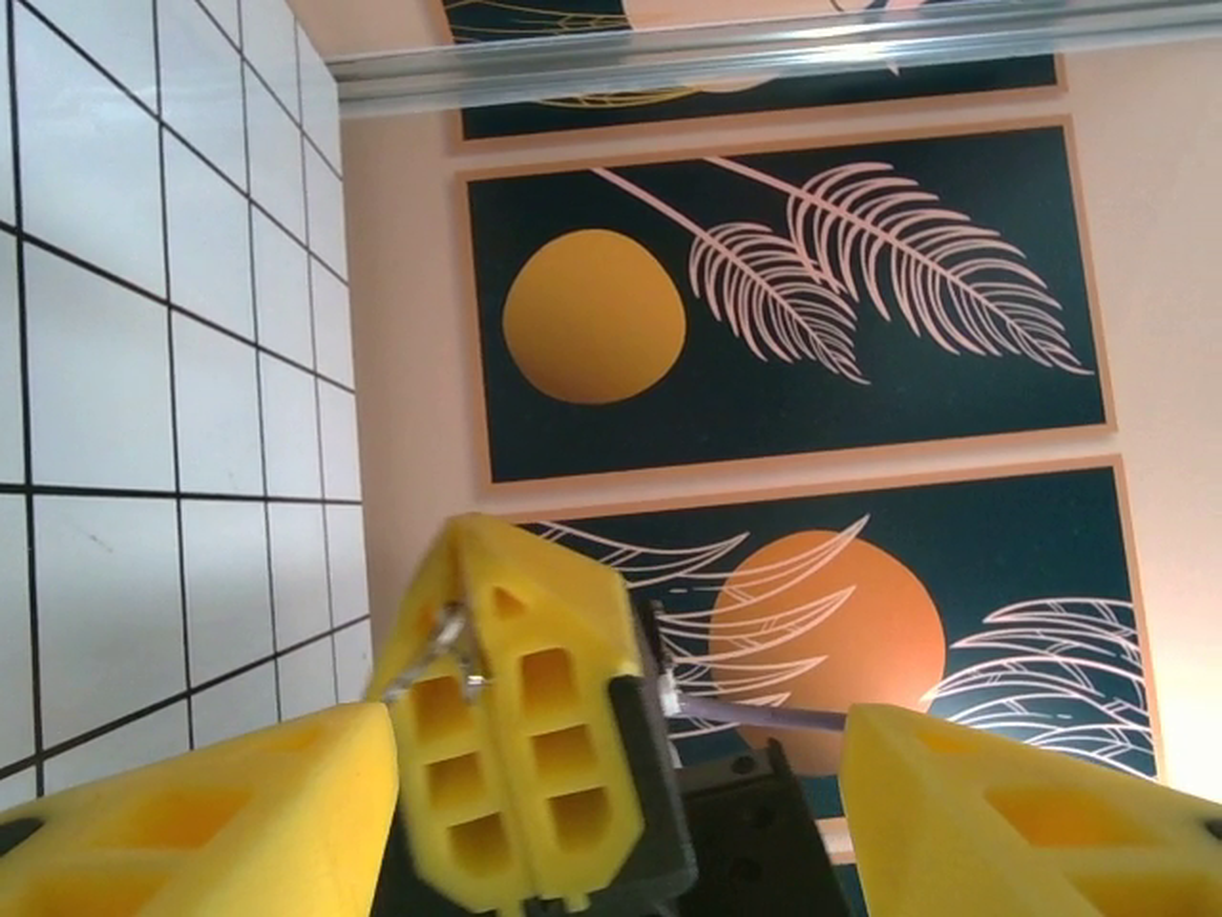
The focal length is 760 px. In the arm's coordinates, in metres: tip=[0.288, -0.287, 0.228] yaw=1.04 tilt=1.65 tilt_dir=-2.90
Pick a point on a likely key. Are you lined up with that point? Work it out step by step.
Likely key: at (451, 635)
Spot straight below the gripper: left of the picture
Gap right in the picture ≈ -0.018 m (measured in the arm's xy plane; from this camera angle, the point appears right of the landing spot)
Gap up in the picture ≈ 0.027 m
Picture right, in the arm's axes = (cos(yaw), sin(yaw)) = (cos(1.04), sin(1.04)) = (0.506, 0.862)
Picture up, in the arm's axes = (-sin(yaw), cos(yaw)) = (-0.862, 0.506)
Move = gap right * picture right + gap up * picture up = -0.018 * (0.506, 0.862) + 0.027 * (-0.862, 0.506) = (-0.032, -0.002) m
Target = tip + move = (0.288, -0.287) + (-0.032, -0.002) = (0.256, -0.289) m
Distance to move = sqrt((-0.032)^2 + (-0.002)^2) = 0.032 m
Lined up (within 0.02 m)? 0.032 >= 0.02, so no
